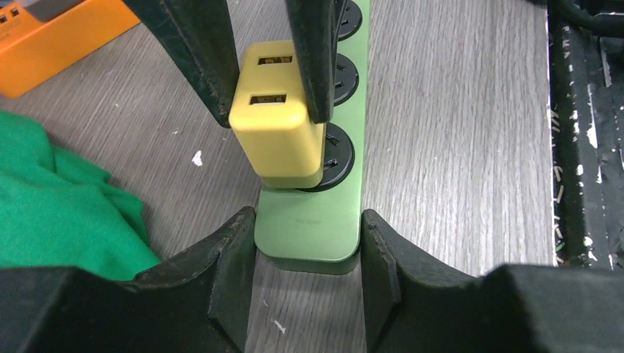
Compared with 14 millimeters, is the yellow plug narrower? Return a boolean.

false

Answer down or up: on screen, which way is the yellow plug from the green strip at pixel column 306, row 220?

up

